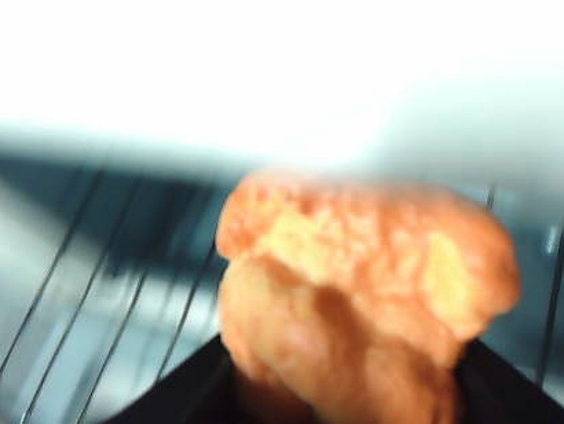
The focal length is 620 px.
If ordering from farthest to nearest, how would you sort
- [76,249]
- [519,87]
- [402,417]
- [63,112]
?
1. [76,249]
2. [63,112]
3. [519,87]
4. [402,417]

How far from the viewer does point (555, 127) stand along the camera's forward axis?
0.13m

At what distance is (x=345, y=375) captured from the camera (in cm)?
8.4

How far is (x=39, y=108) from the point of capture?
189 millimetres

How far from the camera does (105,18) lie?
5.63 inches

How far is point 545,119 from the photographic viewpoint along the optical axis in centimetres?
12.5

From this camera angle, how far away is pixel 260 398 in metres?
0.10

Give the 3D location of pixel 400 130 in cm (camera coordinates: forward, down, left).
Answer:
(14.0, -1.9, -2.7)

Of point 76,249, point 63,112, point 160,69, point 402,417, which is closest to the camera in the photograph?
point 402,417

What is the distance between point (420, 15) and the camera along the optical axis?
10.9cm

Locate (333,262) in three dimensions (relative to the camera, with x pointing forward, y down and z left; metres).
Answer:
(0.090, 0.007, -0.007)

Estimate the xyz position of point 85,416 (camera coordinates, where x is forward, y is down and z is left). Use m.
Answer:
(0.306, 0.095, 0.091)

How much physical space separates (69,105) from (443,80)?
109 millimetres

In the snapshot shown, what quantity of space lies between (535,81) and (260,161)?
76 mm

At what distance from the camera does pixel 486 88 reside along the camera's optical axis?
4.77 inches

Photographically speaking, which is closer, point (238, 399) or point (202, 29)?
point (238, 399)

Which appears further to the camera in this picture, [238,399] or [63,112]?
[63,112]

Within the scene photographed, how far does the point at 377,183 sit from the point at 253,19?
4.9 centimetres

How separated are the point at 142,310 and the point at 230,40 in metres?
0.17

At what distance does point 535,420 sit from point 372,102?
7.6cm

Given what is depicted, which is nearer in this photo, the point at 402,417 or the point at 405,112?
the point at 402,417

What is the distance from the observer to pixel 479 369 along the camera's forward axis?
0.10 metres

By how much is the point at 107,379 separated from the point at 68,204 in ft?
0.32
